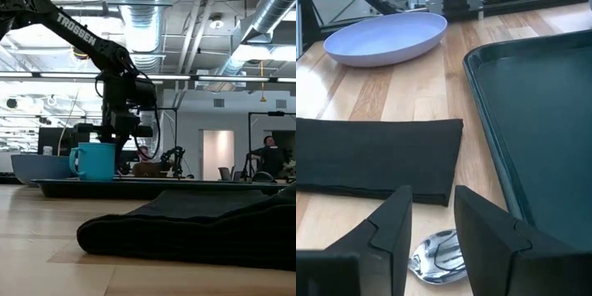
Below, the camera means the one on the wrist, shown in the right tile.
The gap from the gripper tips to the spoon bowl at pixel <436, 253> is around 10.4 centimetres.
